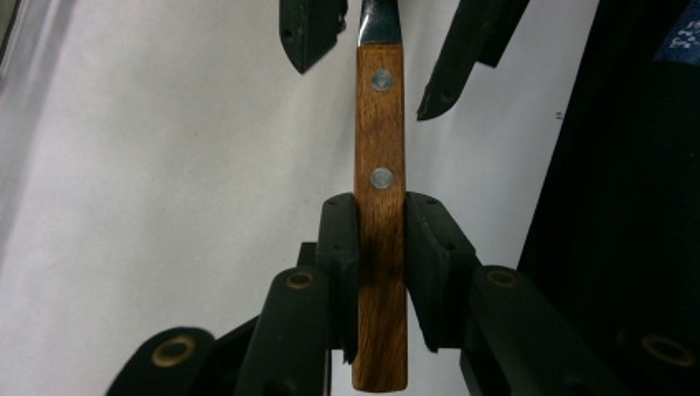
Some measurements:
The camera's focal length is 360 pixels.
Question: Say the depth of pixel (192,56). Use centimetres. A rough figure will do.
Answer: 16 centimetres

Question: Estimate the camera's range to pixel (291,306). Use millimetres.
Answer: 58 millimetres

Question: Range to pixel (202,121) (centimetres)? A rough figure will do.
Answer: 15 centimetres

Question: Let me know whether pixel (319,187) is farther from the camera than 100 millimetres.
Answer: yep

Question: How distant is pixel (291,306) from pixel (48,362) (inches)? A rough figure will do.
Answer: 6 inches

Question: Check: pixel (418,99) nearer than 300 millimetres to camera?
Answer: yep

